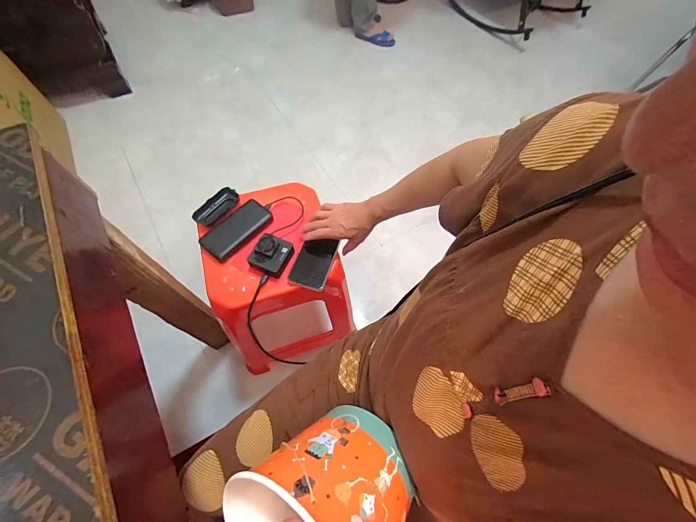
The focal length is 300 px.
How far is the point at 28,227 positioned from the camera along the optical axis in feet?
0.919

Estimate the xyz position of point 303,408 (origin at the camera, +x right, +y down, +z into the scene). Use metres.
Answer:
(-0.059, 0.195, 0.400)

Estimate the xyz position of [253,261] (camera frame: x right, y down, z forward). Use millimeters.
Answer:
(-195, 1, 625)

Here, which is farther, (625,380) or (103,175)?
(103,175)

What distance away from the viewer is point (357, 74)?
1.803 metres

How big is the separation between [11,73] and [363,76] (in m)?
1.560

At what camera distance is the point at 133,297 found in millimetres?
582

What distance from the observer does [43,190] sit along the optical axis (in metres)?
0.307

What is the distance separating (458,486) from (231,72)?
2.360m

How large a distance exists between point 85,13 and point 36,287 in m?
1.621

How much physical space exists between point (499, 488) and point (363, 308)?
925mm

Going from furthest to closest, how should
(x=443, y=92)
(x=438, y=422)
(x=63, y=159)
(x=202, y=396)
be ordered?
1. (x=443, y=92)
2. (x=63, y=159)
3. (x=202, y=396)
4. (x=438, y=422)

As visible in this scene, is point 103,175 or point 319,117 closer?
point 103,175

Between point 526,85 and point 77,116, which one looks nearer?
point 77,116

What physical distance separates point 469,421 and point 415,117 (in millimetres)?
1800

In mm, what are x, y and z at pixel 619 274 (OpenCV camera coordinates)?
(151, 7, 168)

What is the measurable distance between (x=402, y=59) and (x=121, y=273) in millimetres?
2013

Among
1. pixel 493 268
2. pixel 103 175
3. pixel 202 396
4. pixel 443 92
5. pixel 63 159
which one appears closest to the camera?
pixel 493 268

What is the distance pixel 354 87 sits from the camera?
174.4cm

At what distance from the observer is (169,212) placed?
125.7cm

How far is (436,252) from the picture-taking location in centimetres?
120.7

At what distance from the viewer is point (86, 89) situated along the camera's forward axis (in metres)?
1.393

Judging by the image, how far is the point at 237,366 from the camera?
977mm
